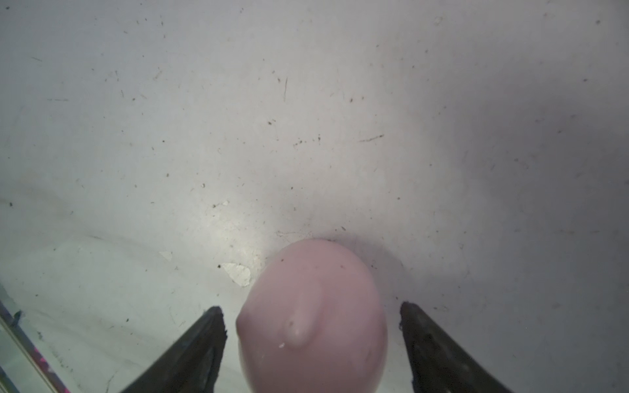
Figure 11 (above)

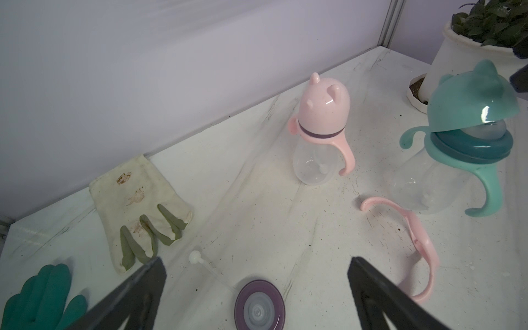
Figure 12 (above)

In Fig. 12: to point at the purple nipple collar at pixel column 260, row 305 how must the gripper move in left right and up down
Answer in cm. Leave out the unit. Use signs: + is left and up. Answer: (-0.1, -17.4)
